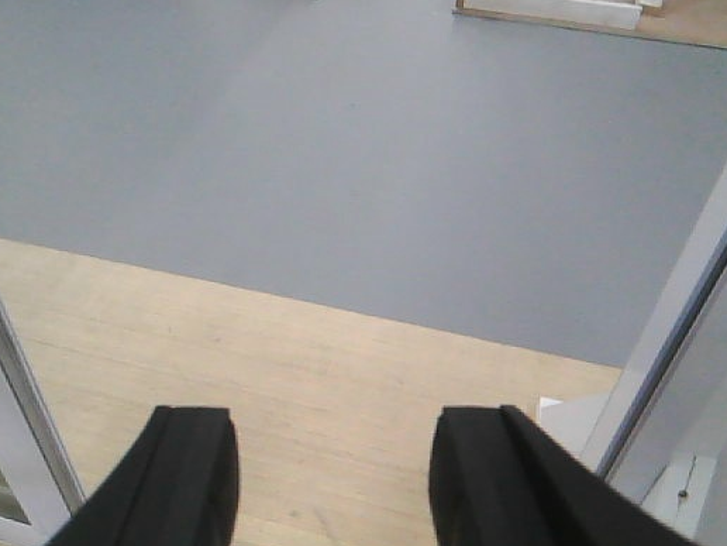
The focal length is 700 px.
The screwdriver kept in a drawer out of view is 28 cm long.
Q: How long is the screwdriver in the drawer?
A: The screwdriver is 28 cm long.
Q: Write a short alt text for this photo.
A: Two dark gripper fingers in front of a pale wood-coloured surface and a plain grey area, with whitish frame-like pieces at the sides.
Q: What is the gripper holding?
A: Nothing, it looks empty.
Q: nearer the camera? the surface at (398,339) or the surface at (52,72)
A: the surface at (398,339)
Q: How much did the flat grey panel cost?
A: The photo can't show what the grey panel cost.
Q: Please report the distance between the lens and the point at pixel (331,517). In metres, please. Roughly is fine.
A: 1.1 m
